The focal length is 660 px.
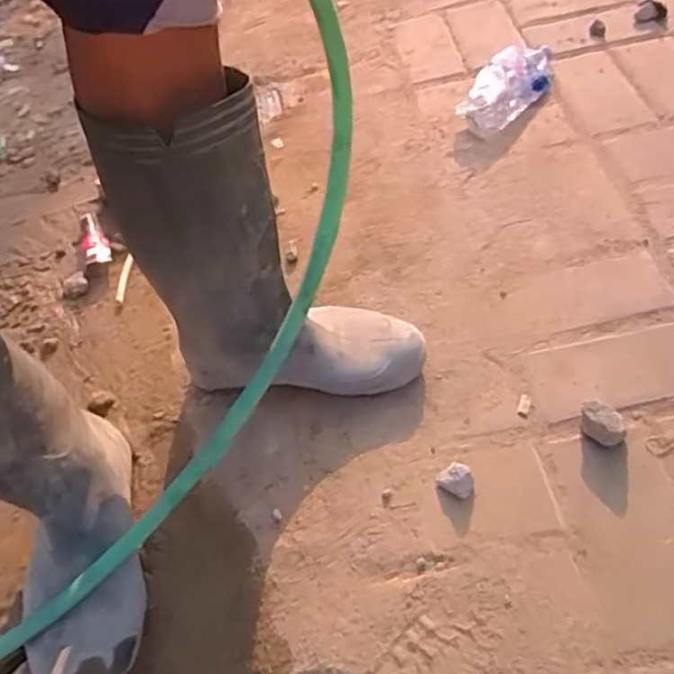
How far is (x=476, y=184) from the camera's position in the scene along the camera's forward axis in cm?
90.1

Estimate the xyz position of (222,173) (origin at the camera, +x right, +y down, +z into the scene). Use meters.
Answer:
(-0.091, -0.130, 0.530)

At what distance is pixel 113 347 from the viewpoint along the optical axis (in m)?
0.83

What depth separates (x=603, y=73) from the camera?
988 millimetres

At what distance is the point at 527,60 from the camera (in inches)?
39.71

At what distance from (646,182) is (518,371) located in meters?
0.35

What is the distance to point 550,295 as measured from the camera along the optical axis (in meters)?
0.77

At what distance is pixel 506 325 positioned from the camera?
0.76m

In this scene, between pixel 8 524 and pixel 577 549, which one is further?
pixel 8 524

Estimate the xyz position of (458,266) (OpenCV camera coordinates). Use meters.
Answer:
(0.150, -0.087, 0.812)

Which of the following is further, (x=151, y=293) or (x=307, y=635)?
(x=151, y=293)

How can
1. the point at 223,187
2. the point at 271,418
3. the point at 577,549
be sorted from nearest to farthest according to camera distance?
the point at 223,187 → the point at 577,549 → the point at 271,418

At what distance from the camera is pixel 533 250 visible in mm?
809

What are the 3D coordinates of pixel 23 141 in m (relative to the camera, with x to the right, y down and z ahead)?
(-0.533, -0.333, 1.136)

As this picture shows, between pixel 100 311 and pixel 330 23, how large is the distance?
1.739 ft

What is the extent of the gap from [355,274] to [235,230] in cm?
28.8

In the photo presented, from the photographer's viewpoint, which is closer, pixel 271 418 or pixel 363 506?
pixel 363 506

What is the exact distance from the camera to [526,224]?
0.84m

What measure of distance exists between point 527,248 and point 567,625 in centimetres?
43.5

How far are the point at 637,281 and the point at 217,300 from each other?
0.49 meters

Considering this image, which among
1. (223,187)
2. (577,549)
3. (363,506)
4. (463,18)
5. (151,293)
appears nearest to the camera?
(223,187)

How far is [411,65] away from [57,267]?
0.65m

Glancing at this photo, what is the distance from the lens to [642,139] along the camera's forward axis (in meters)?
0.91
